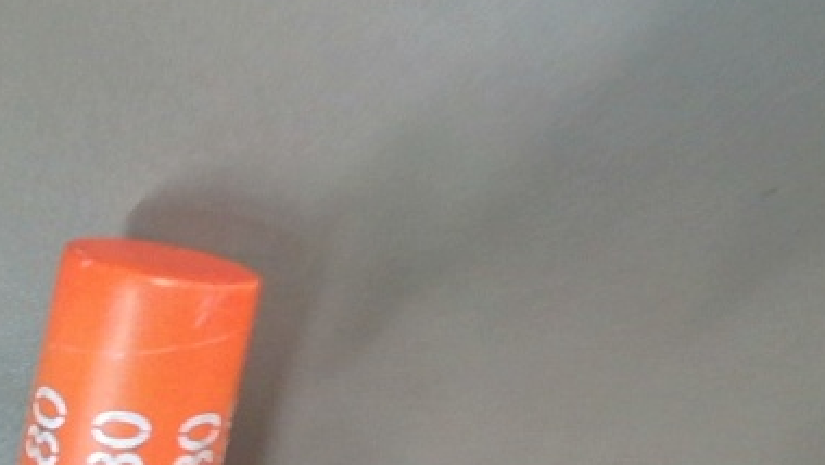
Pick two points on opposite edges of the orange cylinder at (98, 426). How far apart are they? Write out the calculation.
Physical size ≈ 4.4 cm
Endpoints: (29, 412), (223, 454)
Size in pixels = √((223 - 29)² + (454 - 412)²) = 198 px
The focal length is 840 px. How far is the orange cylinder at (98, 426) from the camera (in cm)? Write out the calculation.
Distance = focal length · physical size / size in pixels = 840 · 4.4 / 198 = 18.7 cm
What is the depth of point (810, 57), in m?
0.233
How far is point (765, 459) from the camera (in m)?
0.242
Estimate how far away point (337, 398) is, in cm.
22.8
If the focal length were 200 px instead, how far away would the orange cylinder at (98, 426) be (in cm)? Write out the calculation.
Distance = focal length · physical size / size in pixels = 200 · 4.4 / 198 = 4.4 cm
